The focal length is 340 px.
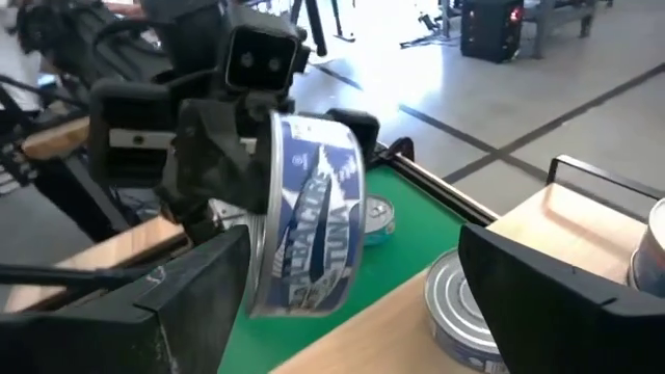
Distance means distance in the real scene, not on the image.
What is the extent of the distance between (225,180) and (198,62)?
135 millimetres

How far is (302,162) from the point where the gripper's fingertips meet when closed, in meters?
0.03

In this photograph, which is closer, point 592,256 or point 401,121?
point 592,256

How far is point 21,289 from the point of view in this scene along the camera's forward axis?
23.17 inches

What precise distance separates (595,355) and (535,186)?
1.92 m

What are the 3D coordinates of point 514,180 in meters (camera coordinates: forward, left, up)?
(1.775, -0.970, 0.021)

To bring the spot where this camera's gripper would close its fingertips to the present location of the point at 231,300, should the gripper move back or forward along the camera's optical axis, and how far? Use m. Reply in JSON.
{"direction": "back", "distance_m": 0.021}

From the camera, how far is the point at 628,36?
9.210ft

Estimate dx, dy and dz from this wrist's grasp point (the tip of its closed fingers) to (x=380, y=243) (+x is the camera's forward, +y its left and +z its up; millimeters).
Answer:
(406, -65, -72)

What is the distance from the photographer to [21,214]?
239.1 centimetres

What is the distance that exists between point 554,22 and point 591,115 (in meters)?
1.43

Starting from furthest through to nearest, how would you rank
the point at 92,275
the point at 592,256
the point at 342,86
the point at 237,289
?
the point at 342,86, the point at 92,275, the point at 592,256, the point at 237,289

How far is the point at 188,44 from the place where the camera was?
25.0 centimetres

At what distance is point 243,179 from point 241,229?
63 mm

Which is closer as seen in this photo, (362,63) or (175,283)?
(175,283)

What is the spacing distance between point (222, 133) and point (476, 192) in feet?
5.82

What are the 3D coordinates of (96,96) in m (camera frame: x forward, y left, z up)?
(0.181, 0.127, 0.048)

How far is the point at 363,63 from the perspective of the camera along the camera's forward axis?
3.76 meters

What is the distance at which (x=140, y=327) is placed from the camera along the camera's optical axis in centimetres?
5.3

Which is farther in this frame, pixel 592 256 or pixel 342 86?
pixel 342 86

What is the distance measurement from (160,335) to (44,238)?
2.69 meters

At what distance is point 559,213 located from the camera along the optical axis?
30.9cm

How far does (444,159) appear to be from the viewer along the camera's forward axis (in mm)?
2050

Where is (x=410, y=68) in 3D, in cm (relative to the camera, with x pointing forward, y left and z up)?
(334.2, -79.1, 115.1)

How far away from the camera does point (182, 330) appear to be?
0.212ft

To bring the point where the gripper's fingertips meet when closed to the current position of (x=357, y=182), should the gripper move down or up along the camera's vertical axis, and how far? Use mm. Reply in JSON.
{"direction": "up", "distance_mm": 19}

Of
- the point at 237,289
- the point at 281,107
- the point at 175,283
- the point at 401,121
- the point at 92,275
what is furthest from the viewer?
the point at 401,121
